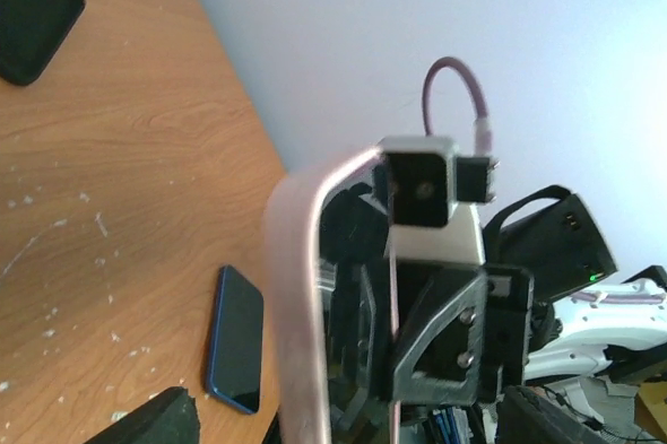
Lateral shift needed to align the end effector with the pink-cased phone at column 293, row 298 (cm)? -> Left 1.1 cm
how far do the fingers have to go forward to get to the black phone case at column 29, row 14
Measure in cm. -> 31.6 cm
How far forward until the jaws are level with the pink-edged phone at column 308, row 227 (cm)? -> 1.0 cm
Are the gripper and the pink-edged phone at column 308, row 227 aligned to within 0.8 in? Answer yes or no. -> No
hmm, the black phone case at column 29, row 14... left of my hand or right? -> Left
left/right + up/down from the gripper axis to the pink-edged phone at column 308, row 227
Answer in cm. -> Left 0.8 cm, up 3.9 cm
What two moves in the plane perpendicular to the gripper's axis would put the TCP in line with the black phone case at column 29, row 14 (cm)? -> Left 25.0 cm, up 9.7 cm
